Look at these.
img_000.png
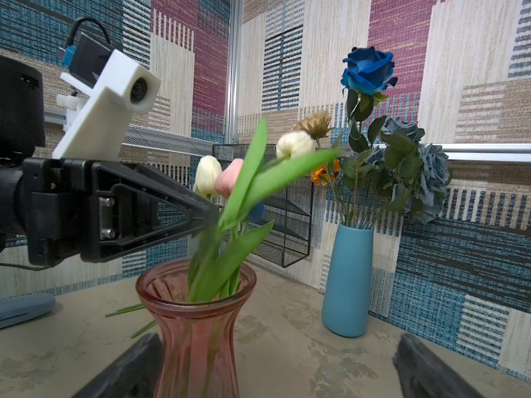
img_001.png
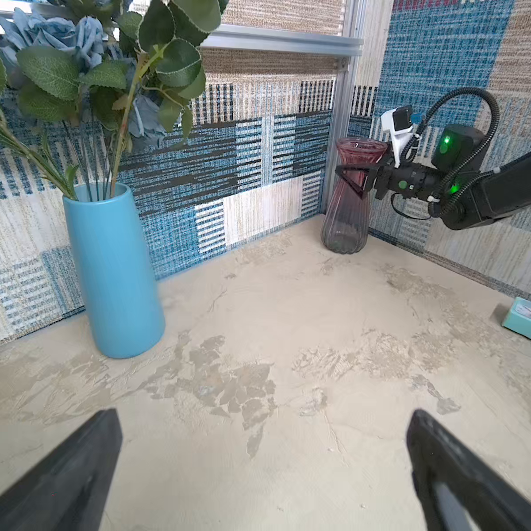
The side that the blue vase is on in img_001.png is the left.
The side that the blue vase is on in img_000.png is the right.
